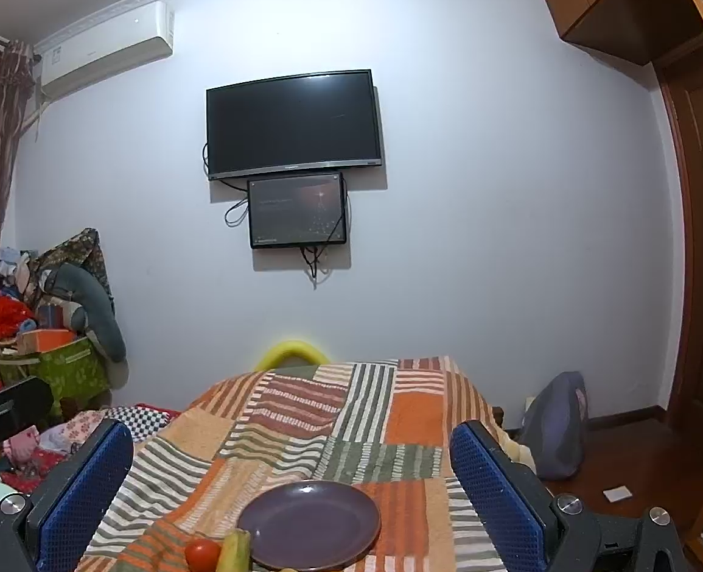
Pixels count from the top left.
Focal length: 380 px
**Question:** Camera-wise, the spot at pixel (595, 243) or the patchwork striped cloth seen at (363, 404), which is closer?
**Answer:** The patchwork striped cloth seen at (363, 404).

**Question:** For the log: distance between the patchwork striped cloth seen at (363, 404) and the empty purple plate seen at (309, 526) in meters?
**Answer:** 0.37m.

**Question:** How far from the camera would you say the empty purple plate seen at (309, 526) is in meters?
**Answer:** 0.42m.

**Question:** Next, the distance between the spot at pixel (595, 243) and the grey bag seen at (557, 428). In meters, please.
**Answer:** 0.87m.

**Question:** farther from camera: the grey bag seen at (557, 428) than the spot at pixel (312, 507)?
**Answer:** Yes.

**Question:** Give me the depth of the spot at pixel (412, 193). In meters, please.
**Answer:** 1.54m.

